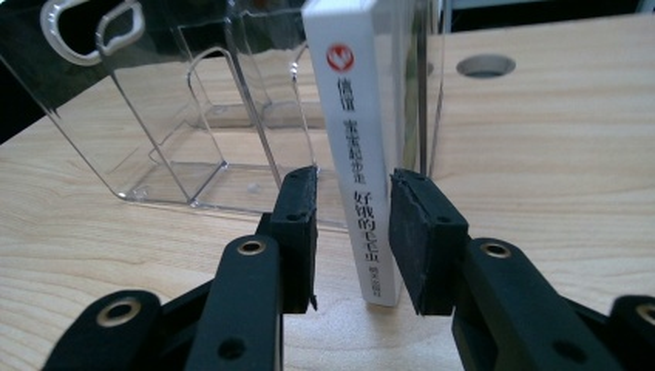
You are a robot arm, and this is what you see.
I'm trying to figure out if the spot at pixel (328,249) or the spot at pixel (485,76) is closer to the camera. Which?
spot at pixel (328,249)
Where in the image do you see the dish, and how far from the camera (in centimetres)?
not visible
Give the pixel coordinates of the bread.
no bread in this image
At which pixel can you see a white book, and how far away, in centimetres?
(356,146), 8.9 cm
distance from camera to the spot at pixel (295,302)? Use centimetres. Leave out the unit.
7.9
